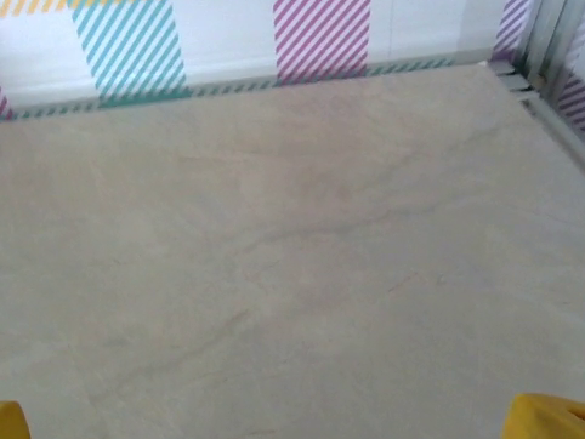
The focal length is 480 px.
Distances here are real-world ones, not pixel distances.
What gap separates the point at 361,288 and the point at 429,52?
0.305 metres

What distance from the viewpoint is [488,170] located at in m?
0.354

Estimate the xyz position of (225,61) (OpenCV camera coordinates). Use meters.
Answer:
(-0.064, -0.150, 0.457)

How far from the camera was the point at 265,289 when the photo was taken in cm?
28.1

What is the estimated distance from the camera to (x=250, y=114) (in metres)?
0.418

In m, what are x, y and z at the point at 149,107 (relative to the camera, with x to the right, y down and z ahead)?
(-0.131, -0.103, 0.433)

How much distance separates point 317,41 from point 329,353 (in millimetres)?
317

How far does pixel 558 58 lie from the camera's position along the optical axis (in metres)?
0.477

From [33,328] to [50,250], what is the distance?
6.2cm

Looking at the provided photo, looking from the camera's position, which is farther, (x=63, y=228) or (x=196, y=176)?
(x=196, y=176)

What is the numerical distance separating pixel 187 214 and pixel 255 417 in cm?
15.5

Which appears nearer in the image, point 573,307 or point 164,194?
point 573,307

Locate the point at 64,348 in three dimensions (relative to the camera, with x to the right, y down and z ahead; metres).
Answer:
(-0.127, 0.072, 0.253)

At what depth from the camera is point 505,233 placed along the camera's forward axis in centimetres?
30.9

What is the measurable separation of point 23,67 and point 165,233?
9.75 inches

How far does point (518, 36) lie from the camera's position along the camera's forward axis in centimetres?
49.1

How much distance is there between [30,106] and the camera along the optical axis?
45.2cm

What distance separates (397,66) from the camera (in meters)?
0.489

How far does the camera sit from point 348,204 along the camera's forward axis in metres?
0.331

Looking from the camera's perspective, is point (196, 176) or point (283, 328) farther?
point (196, 176)

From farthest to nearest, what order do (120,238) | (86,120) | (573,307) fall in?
(86,120)
(120,238)
(573,307)

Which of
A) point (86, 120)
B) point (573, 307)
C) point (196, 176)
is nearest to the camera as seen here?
point (573, 307)

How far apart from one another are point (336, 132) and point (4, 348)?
0.281 metres
